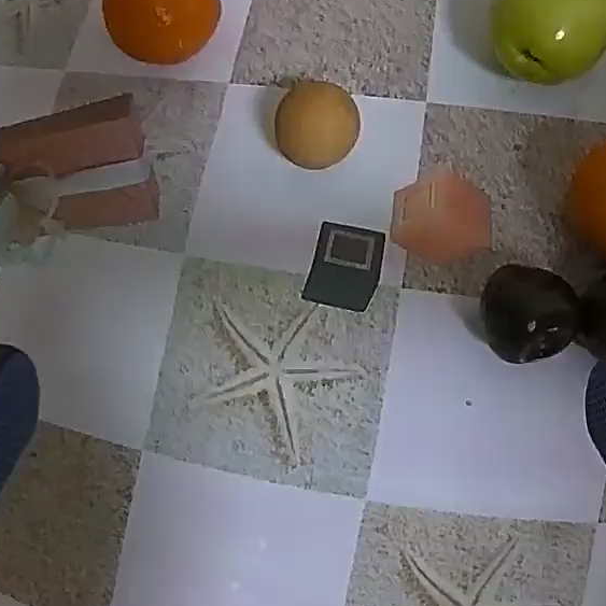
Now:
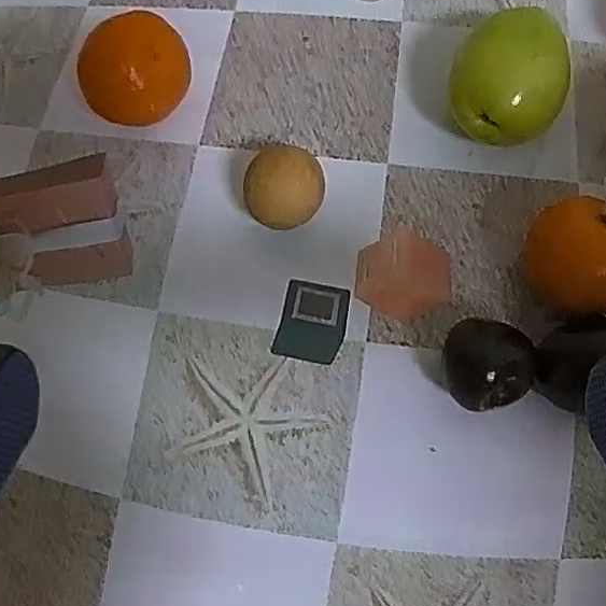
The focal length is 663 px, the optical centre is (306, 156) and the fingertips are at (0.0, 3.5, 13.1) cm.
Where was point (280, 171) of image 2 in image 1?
[313, 109]
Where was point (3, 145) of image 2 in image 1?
[28, 88]
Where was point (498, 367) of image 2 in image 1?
[540, 317]
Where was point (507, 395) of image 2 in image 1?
[548, 347]
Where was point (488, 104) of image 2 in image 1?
[530, 40]
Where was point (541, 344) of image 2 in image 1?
[586, 294]
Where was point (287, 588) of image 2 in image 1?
[313, 547]
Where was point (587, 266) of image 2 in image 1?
out of view
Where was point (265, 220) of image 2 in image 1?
[297, 159]
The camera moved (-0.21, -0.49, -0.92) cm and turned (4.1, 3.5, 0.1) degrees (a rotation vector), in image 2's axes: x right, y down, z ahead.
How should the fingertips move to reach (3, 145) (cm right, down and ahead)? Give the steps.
Same point in image 1: (28, 88)
Lens distortion: too large to triangulate
Estimated depth ≈ 24.0 cm
Right of the camera ≈ -11.9 cm
Down from the camera ≈ -0.4 cm
Offset = (right, down, depth) − fingertips = (-11.9, -0.4, 24.0) − (0.0, 3.5, 13.1) = (-11.9, -3.9, 10.9) cm
Is that point where the fingertips would close? no
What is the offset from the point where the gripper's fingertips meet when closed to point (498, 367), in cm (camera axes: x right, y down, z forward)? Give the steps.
Same point in image 1: (540, 317)
Lens distortion: too large to triangulate
Estimated depth ≈ 16.6 cm
Right of the camera ≈ 5.1 cm
Down from the camera ≈ 5.6 cm
Offset = (right, down, depth) − fingertips = (5.1, 5.6, 16.6) − (0.0, 3.5, 13.1) = (5.1, 2.1, 3.5) cm
Is that point where the fingertips would close? no
